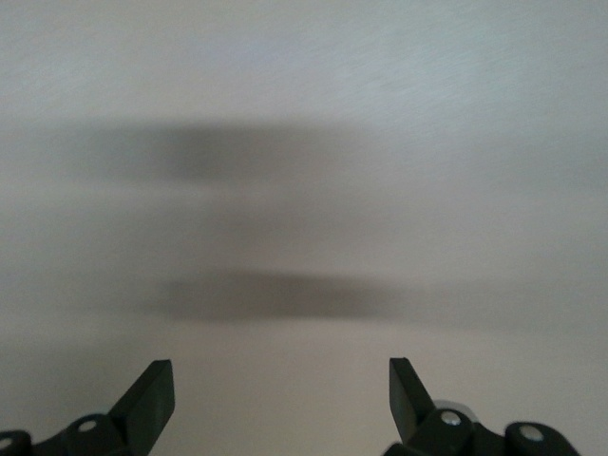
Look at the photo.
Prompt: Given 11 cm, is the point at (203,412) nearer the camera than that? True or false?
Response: false

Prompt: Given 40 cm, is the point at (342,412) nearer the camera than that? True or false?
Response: true

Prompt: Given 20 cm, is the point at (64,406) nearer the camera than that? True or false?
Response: false

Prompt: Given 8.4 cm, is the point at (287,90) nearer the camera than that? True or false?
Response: false

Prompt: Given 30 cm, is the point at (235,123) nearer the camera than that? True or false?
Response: true

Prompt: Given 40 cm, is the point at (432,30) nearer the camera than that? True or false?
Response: true

